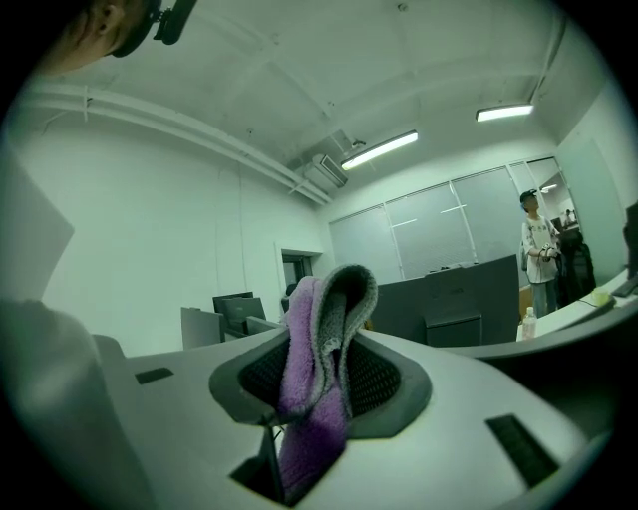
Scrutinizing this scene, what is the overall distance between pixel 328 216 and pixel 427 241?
1943 millimetres

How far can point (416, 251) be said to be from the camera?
7.229 ft

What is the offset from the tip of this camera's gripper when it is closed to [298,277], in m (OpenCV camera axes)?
(-0.404, 0.447, 2.848)

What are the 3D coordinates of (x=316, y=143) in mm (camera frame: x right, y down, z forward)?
(-49, -1957, 2381)

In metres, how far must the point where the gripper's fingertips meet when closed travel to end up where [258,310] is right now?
0.845

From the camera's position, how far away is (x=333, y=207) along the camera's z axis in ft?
10.197

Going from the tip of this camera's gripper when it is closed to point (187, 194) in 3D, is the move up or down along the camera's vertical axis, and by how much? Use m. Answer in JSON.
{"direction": "up", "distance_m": 0.671}

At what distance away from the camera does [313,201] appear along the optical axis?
3.381 m

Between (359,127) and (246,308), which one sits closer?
(246,308)

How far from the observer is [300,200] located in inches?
116.90

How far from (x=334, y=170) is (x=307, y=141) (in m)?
0.709

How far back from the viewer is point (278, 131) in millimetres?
1994

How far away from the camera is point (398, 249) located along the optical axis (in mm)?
2372

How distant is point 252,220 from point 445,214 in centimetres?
290.5

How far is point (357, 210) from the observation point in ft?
9.209

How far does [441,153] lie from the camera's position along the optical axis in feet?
6.329

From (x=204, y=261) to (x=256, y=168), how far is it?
1356 mm

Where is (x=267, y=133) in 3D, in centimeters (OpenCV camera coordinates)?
(-82.1, -188.7, 197.3)

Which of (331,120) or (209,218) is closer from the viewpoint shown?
(209,218)

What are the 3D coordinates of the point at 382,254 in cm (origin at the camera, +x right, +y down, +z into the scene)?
(110.1, 3.8, 252.1)

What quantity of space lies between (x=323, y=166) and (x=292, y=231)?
4.061ft

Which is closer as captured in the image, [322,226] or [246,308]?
[246,308]

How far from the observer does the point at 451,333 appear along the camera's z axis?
338 mm

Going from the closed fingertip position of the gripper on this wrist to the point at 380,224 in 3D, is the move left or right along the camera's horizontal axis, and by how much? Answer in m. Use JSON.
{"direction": "right", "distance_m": 1.097}

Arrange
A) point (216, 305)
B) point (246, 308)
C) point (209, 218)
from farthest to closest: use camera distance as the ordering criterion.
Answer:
point (209, 218)
point (216, 305)
point (246, 308)

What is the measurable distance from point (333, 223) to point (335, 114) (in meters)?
1.985

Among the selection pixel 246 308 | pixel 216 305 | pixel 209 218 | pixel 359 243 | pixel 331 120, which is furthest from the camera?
pixel 359 243
